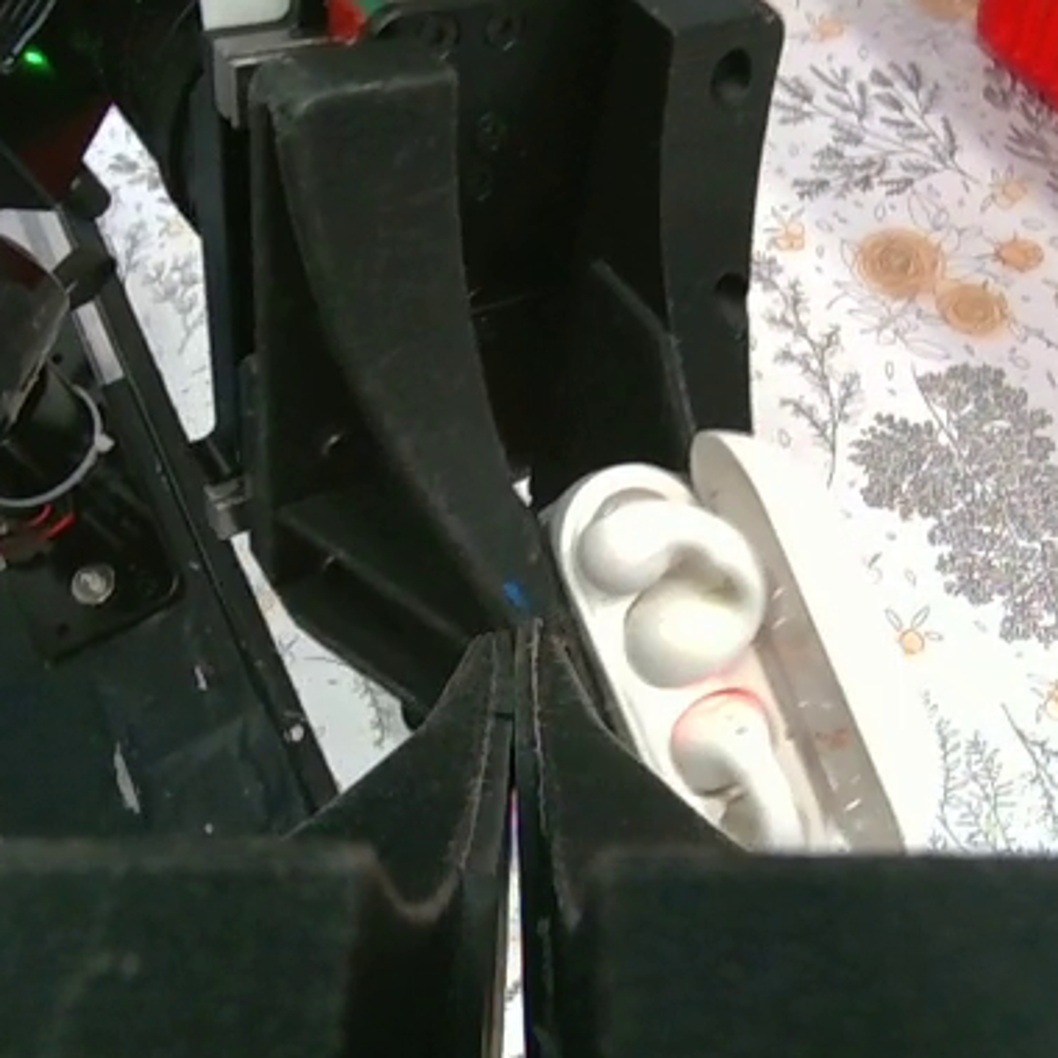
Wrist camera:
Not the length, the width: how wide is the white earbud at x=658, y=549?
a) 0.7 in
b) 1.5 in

a)

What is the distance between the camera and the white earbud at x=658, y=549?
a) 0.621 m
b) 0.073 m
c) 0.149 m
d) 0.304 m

c)

